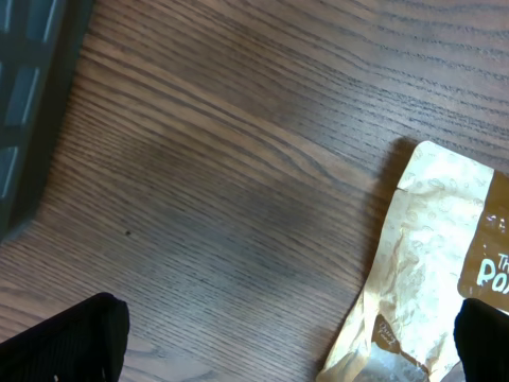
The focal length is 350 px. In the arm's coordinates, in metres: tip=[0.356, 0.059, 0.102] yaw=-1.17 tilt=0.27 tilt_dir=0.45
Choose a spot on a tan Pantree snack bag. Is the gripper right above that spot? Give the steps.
Tan Pantree snack bag: at (483, 240)
Where the gripper would land: (289, 213)
Gap right in the picture ≈ 0.098 m
Gap up in the picture ≈ -0.005 m
Picture right, in the arm's axes = (cos(yaw), sin(yaw)) = (cos(-1.17), sin(-1.17)) = (0.390, -0.921)
Picture up, in the arm's axes = (-sin(yaw), cos(yaw)) = (0.921, 0.390)
Move = gap right · picture right + gap up · picture up = 0.098 · (0.390, -0.921) + (-0.005) · (0.921, 0.390) = (0.034, -0.092) m
Target = tip + move = (0.356, 0.059) + (0.034, -0.092) = (0.390, -0.033) m
Length of the move = √(0.034² + (-0.092)²) = 0.098 m
Lined up (within 0.02 m)? 0.098 ≥ 0.02, so no
